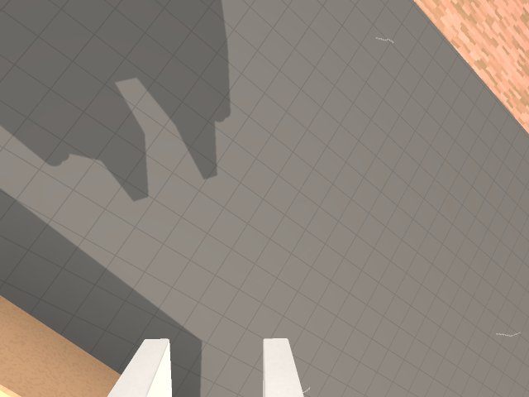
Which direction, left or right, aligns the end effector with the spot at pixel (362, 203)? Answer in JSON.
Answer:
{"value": "right"}
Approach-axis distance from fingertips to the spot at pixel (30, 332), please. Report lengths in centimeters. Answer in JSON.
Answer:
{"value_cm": 3.6}
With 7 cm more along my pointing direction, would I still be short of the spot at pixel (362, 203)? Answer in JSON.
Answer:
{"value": true}
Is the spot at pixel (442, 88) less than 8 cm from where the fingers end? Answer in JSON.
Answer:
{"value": false}
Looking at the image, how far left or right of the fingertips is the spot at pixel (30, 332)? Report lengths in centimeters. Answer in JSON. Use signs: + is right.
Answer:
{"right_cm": -6.9}
